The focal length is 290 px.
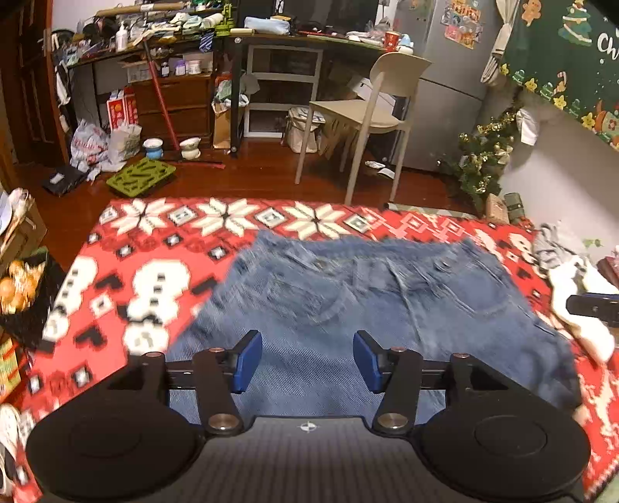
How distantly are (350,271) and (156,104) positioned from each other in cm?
167.0

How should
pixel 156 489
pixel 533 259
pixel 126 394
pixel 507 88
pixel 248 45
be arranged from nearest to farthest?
pixel 156 489
pixel 126 394
pixel 533 259
pixel 507 88
pixel 248 45

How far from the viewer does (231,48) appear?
1.136 metres

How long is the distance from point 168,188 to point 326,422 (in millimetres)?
1468

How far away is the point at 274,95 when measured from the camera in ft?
5.230

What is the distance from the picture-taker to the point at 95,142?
136.9 centimetres

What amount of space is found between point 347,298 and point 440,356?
0.381ft

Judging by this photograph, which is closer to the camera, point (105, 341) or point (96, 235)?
point (105, 341)

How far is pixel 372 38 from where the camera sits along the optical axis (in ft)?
4.188

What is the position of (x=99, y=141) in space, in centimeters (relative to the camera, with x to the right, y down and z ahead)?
(-139.2, -85.2, 139.6)

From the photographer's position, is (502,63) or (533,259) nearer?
(533,259)

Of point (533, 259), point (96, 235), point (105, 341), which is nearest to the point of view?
point (105, 341)

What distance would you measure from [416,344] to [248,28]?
1.515 m

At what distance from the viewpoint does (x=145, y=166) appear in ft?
4.265

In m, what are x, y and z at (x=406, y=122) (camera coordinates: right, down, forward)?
(0.439, -0.661, 1.118)

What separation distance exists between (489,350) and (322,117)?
167.2 cm

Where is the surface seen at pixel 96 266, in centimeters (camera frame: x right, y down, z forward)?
(-26.8, -0.5, 29.1)

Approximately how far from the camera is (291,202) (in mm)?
429

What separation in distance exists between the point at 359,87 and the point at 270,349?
1.605 metres

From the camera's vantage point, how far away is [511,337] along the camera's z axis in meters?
0.287

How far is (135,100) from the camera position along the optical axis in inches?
50.02

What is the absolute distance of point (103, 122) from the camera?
156.1cm

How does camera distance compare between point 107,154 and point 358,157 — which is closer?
point 358,157
